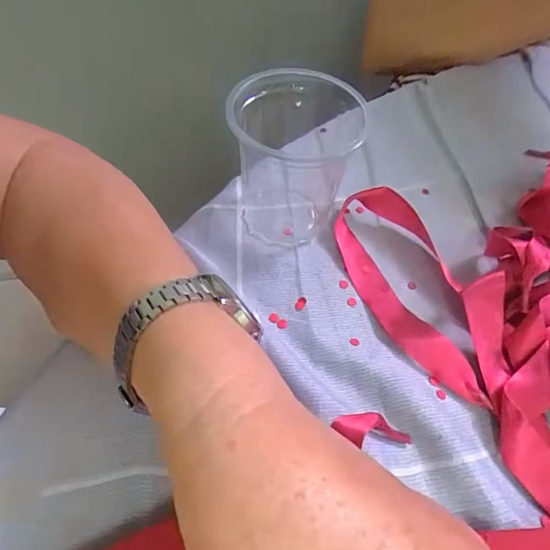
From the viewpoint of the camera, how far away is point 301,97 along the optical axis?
219 millimetres

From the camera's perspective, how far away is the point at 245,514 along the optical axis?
0.297 ft

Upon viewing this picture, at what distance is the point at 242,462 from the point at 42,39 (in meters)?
0.357

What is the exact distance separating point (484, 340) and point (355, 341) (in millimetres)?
69

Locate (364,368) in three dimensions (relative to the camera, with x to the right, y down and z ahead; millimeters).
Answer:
(45, 47, 203)

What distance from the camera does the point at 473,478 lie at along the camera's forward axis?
17.5 cm

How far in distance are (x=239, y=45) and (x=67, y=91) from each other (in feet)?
0.814

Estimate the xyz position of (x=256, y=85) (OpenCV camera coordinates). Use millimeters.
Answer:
(-10, -101, 214)

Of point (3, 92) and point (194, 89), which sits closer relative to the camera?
point (3, 92)

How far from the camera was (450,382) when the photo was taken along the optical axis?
0.204 m

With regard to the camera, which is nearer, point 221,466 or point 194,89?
point 221,466

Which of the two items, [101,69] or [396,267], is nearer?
[396,267]

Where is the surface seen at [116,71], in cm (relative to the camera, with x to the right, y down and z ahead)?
(-11.6, -14.9, 29.5)

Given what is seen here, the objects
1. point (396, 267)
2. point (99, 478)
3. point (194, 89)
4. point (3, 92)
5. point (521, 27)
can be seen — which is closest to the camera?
point (99, 478)

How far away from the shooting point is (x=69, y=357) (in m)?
0.191

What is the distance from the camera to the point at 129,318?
0.137 metres

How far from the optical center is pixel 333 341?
0.212m

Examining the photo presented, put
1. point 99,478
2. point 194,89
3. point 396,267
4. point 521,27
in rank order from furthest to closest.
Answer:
point 521,27
point 194,89
point 396,267
point 99,478

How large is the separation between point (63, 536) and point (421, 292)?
0.686 feet

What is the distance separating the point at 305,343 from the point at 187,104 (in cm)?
21.3

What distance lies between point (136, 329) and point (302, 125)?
165 millimetres

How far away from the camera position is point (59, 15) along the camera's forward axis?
0.271m

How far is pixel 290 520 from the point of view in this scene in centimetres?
9.0
